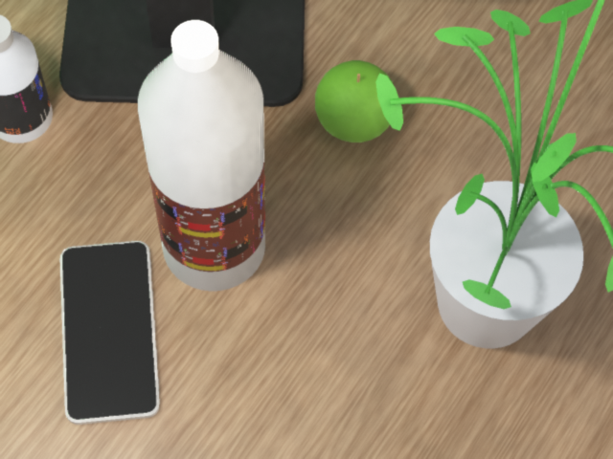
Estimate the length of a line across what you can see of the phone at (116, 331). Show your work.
Physical size ≈ 7.6 cm
Opposite edges: (62, 335), (155, 329)
Size in the image = √((155 - 62)² + (335 - 329)²) = 93 px
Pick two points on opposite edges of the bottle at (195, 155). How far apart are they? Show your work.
Physical size ≈ 8.5 cm
Opposite edges: (147, 157), (264, 154)
Size in the image = √((264 - 147)² + (157 - 154)²) = 117 px
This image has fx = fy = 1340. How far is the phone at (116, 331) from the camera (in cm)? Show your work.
Depth = focal length × physical size / size in the image = 1340 × 7.6 / 93 = 109.5 cm
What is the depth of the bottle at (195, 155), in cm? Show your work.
Depth = focal length × physical size / size in the image = 1340 × 8.5 / 117 = 97.4 cm
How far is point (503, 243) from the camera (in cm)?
102.4
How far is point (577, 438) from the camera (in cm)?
108.0
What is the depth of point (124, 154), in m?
1.185
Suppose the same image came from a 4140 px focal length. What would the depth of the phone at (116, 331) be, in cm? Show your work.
Depth = focal length × physical size / size in the image = 4140 × 7.6 / 93 = 338.3 cm
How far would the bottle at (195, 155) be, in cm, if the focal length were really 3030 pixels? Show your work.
Depth = focal length × physical size / size in the image = 3030 × 8.5 / 117 = 220.1 cm
